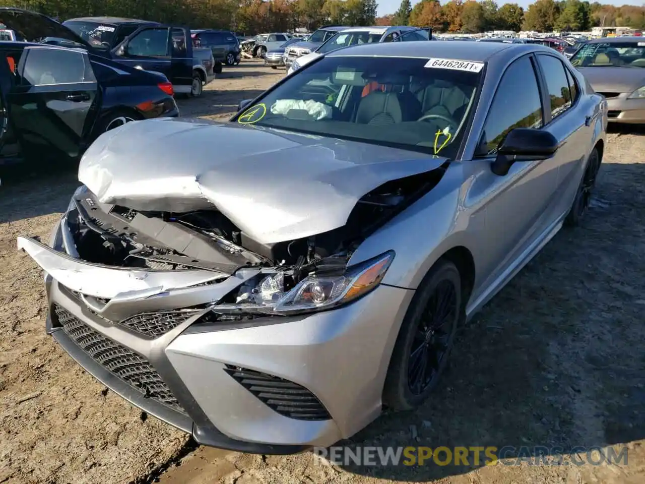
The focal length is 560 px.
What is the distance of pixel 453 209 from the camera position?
257cm

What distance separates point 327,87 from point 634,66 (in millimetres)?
8733

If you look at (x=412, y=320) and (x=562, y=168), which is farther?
(x=562, y=168)

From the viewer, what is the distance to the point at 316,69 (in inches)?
154

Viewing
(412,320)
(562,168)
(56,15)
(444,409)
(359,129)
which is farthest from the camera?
(56,15)

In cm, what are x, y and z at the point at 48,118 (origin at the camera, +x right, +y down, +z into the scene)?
(-294, -133, 600)

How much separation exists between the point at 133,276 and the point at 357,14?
84.2m

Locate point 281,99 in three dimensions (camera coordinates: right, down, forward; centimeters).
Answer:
(-28, -97, 380)

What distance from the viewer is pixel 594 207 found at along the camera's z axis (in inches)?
231

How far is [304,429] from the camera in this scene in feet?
6.74

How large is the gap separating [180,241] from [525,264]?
2.43 meters

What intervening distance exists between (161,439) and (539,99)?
319 cm

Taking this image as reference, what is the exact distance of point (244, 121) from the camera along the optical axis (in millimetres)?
3746

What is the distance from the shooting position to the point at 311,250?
7.41 ft

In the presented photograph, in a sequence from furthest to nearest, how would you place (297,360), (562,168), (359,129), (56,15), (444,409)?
(56,15)
(562,168)
(359,129)
(444,409)
(297,360)

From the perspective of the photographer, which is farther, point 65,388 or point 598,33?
point 598,33

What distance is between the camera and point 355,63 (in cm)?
372

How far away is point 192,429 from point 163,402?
0.65ft

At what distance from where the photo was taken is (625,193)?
6.38 metres

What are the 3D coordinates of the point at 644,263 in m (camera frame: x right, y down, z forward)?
(2.60, 0.18, 4.51)

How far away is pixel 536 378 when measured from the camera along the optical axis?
3.03 metres

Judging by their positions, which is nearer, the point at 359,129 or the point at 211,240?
the point at 211,240

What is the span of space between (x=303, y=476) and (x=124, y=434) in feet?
2.82
